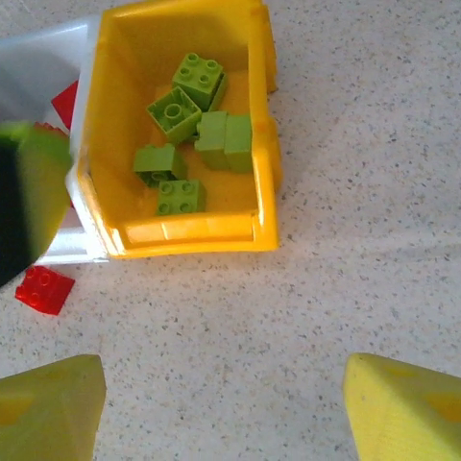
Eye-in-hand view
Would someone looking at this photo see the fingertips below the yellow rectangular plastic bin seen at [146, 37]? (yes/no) Yes
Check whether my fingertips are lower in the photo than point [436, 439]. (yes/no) No
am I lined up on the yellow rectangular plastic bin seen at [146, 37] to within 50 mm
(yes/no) No
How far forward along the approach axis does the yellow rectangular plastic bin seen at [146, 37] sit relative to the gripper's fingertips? 25 cm
